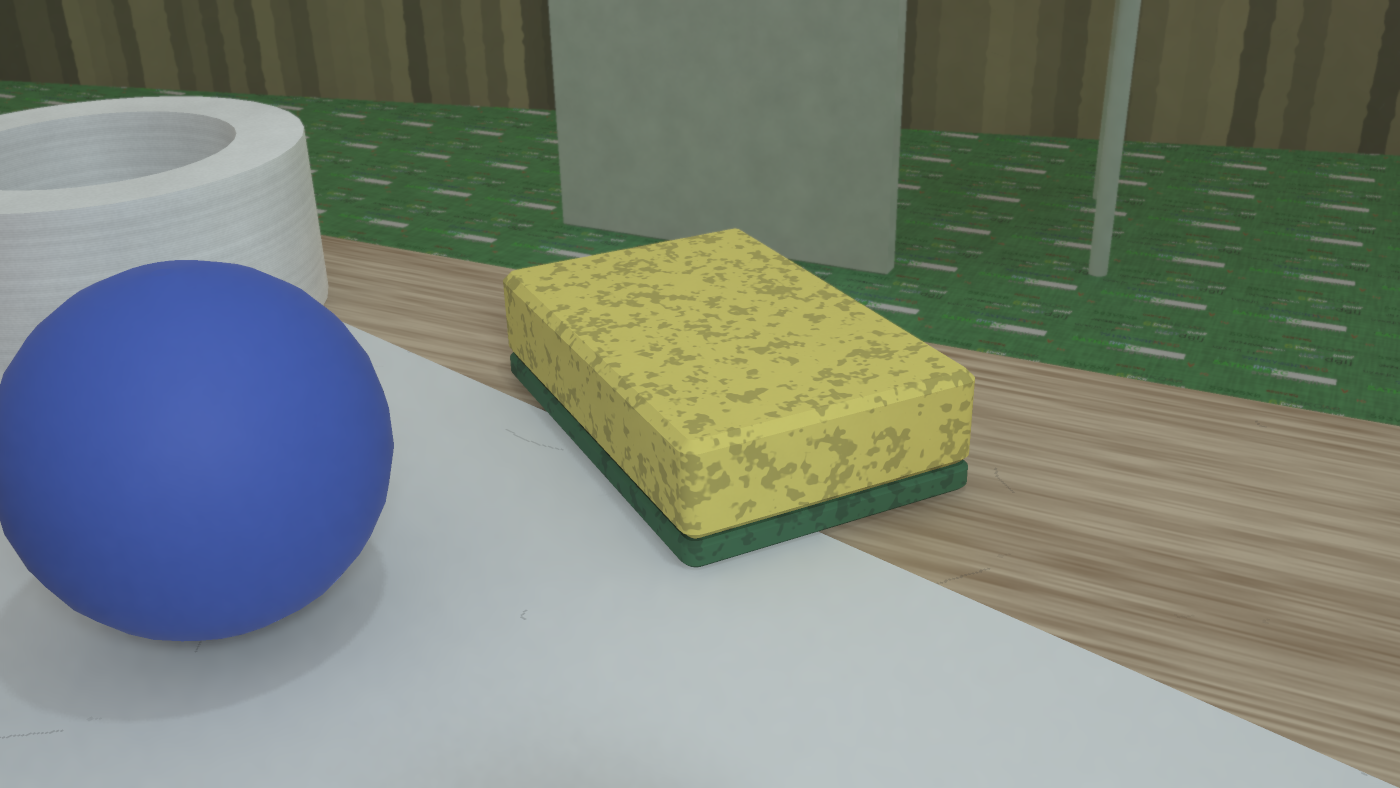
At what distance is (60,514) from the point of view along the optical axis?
20.5cm

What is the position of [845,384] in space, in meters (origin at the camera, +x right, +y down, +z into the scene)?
(0.029, -0.002, 0.267)

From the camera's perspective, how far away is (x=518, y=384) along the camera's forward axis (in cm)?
33.4

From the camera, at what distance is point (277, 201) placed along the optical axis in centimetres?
35.0

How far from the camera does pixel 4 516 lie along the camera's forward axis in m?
0.214

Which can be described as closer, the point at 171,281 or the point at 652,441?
the point at 171,281

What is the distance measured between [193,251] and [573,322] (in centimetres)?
10.5

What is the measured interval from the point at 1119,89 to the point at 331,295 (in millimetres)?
1735

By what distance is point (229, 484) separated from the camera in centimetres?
20.6

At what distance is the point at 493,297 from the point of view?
0.386m

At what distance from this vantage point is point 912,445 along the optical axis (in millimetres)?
270

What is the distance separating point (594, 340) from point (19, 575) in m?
0.123

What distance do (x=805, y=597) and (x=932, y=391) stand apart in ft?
0.166

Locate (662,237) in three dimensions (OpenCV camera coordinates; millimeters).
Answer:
(-63, -262, 2224)

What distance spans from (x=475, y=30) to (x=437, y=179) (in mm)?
585

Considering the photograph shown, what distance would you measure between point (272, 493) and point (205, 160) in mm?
168

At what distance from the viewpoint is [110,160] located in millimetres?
399

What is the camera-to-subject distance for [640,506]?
273mm

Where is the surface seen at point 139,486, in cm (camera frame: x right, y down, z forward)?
(-8.5, 1.4, 20.2)

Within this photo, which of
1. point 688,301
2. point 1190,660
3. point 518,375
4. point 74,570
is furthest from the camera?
point 518,375

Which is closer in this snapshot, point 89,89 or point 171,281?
point 171,281

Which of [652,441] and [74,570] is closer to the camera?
[74,570]

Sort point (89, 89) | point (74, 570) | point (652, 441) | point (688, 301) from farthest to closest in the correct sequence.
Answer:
point (89, 89) > point (688, 301) > point (652, 441) > point (74, 570)
